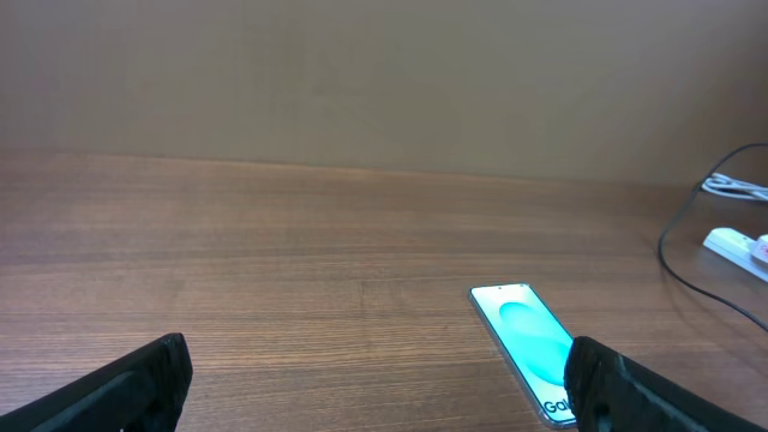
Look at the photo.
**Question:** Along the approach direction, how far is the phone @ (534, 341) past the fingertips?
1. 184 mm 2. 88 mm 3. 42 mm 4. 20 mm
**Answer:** 1. 184 mm

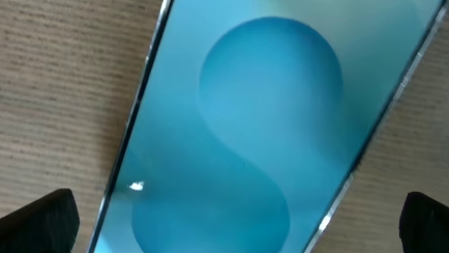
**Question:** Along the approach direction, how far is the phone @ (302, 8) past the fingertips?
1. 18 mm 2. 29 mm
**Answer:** 1. 18 mm

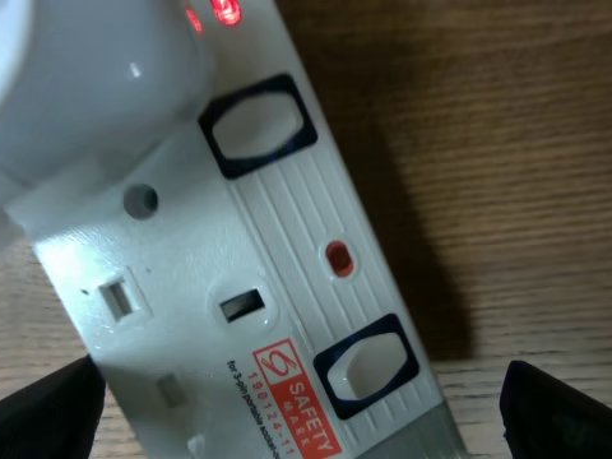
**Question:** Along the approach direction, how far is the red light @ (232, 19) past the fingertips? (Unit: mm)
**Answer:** 17 mm

